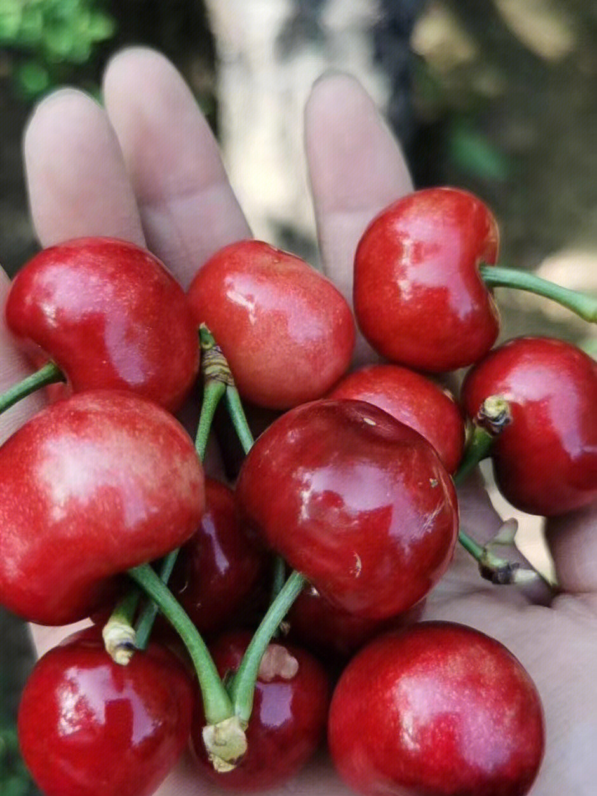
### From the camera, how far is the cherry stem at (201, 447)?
190mm.

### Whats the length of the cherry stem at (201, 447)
38mm.

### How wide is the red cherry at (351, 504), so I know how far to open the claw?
25mm.

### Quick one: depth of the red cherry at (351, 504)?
174mm.

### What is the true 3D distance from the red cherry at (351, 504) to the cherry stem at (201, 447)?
24mm.

